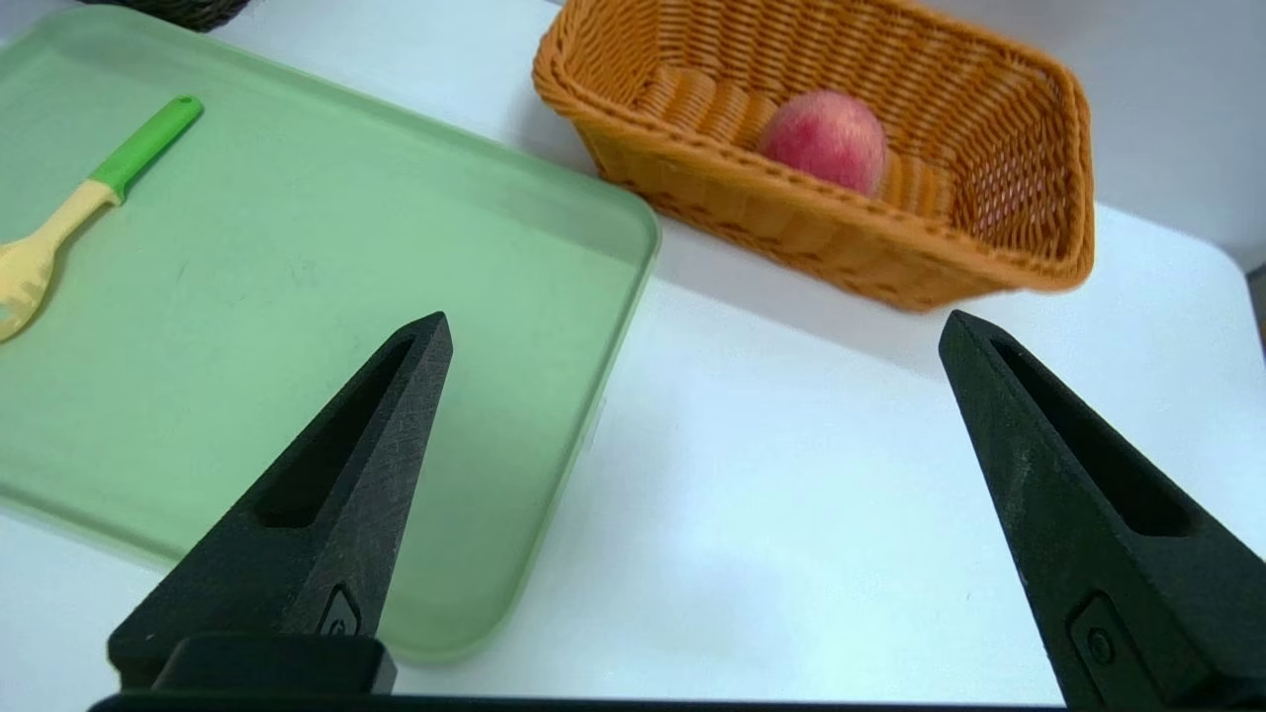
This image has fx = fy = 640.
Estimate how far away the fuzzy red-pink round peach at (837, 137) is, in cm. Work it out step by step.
Physical size ≈ 6.3 cm
Endpoints: (775, 115), (884, 155)
Size in the image = sqrt((884 - 775)^2 + (155 - 115)^2) = 116 px
Distance = focal length * physical size / size in the image = 640 * 6.3 / 116 = 34.8 cm
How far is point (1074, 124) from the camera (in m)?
0.36
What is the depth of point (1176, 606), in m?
0.06
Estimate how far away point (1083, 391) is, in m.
0.38
